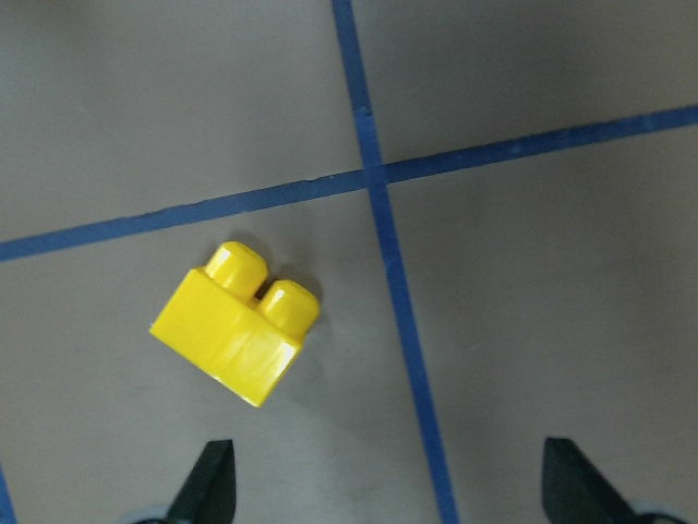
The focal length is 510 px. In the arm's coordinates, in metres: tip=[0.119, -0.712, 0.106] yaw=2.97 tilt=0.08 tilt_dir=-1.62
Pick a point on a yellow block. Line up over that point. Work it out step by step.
Yellow block: at (238, 337)
Where the gripper would land: (379, 366)
Offset right in the picture: about -0.066 m
Offset up in the picture: about 0.023 m
Picture right, in the arm's axes = (cos(yaw), sin(yaw)) = (cos(2.97), sin(2.97)) = (-0.985, 0.171)
Picture up, in the arm's axes = (-sin(yaw), cos(yaw)) = (-0.171, -0.985)
Move = offset right * picture right + offset up * picture up = -0.066 * (-0.985, 0.171) + 0.023 * (-0.171, -0.985) = (0.061, -0.034) m
Target = tip + move = (0.119, -0.712) + (0.061, -0.034) = (0.180, -0.746) m
Length of the move = sqrt(0.061^2 + (-0.034)^2) = 0.070 m
Lined up to begin with (within 0.02 m)? 0.070 >= 0.02, so no
